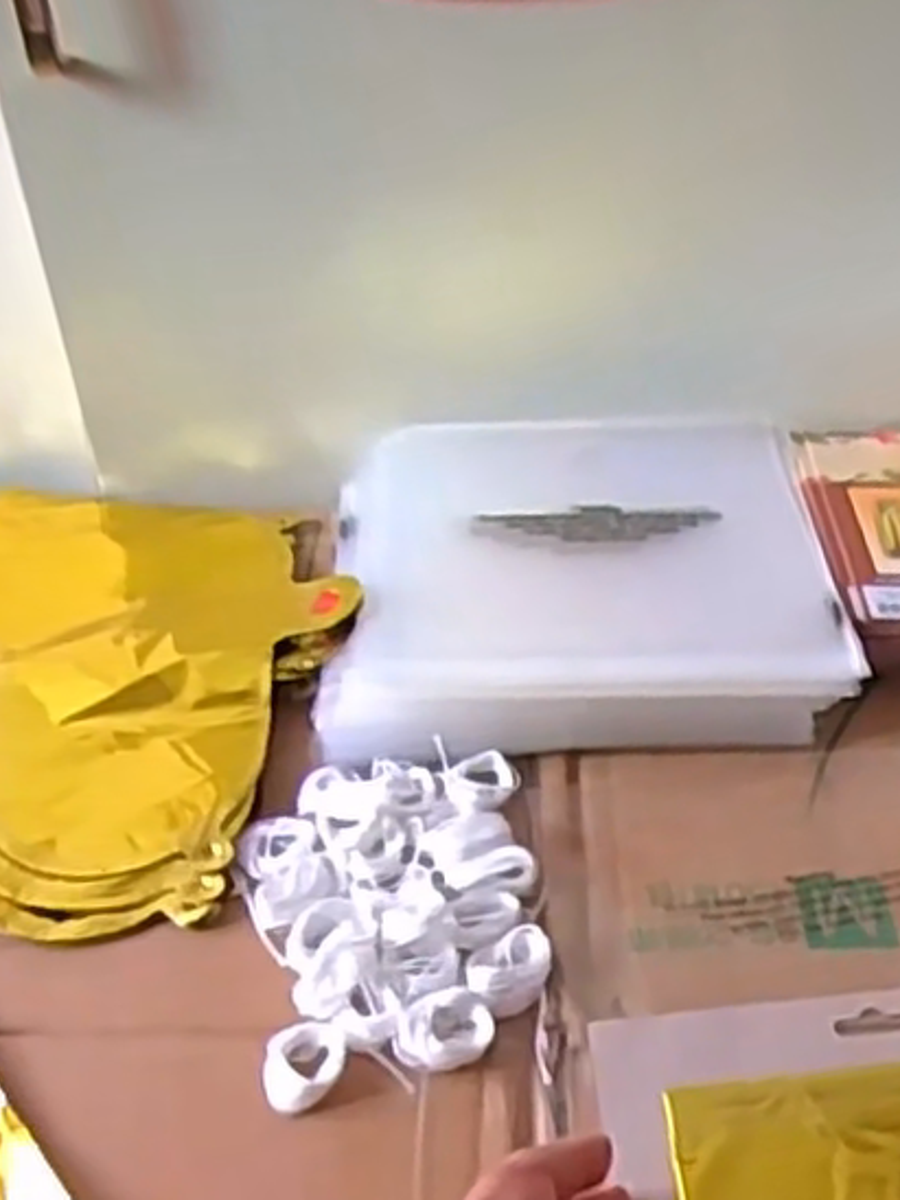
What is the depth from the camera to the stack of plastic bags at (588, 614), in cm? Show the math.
Opposite edges: (315, 696), (869, 667)
Real span across the view ≈ 25.9 cm
Span in pixels = √((869 - 315)² + (696 - 667)²) = 555 px
Focal length ≈ 1370 px
Distance = focal length × real span / span in pixels = 1370 × 25.9 / 555 = 63.9 cm
